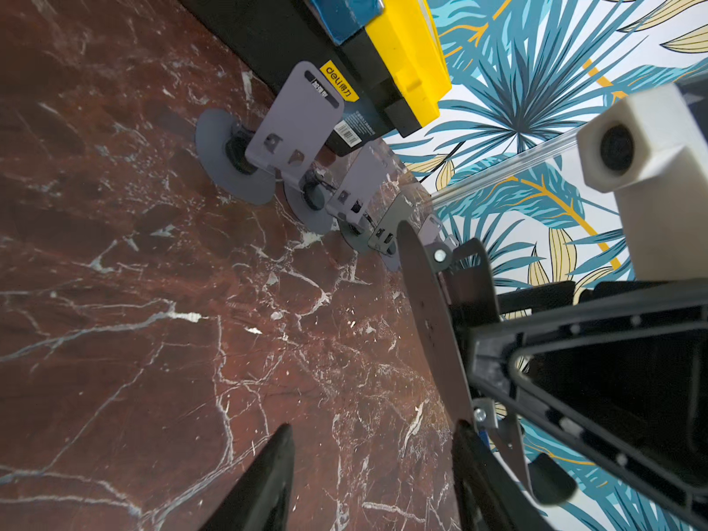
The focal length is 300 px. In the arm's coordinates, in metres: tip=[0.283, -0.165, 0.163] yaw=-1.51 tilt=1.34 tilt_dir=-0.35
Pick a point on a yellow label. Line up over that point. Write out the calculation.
Yellow label: at (352, 96)
Where the gripper would land: (131, 458)
Gap right in the image ≈ 0.048 m
Gap up in the image ≈ 0.349 m
Image right, in the arm's axes = (cos(yaw), sin(yaw)) = (cos(-1.51), sin(-1.51)) = (0.061, -0.998)
Image up, in the arm's axes = (-sin(yaw), cos(yaw)) = (0.998, 0.061)
Move = gap right · image right + gap up · image up = 0.048 · (0.061, -0.998) + 0.349 · (0.998, 0.061) = (0.351, -0.027) m
Target = tip + move = (0.283, -0.165) + (0.351, -0.027) = (0.634, -0.192) m
Length of the move = √(0.351² + (-0.027)²) = 0.352 m
Already lined up (within 0.02 m)? 0.352 ≥ 0.02, so no
